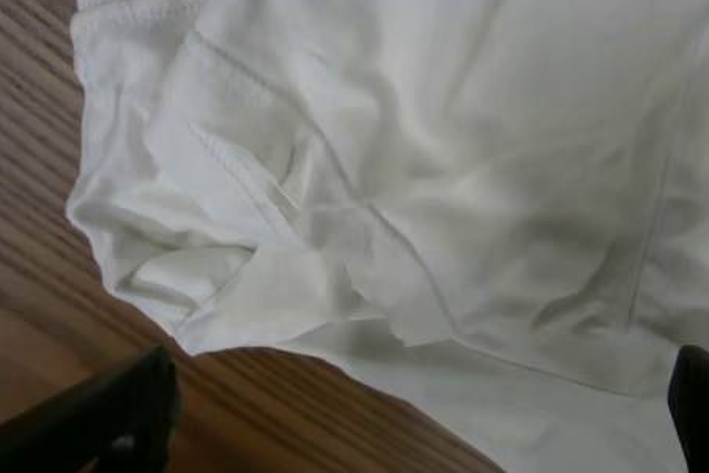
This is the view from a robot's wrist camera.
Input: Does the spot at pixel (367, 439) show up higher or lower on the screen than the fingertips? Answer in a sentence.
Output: The spot at pixel (367, 439) is lower in the image.
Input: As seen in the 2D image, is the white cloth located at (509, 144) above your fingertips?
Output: Yes.
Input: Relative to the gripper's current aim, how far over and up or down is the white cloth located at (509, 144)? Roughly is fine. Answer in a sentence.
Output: The planar move that aligns the end effector with the white cloth is 0.03 meters right and 0.01 meters up.
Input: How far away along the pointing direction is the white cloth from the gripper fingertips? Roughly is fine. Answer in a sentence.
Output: Along the tool axis, the white cloth sits beyond the tool tip by 0.10 meters.
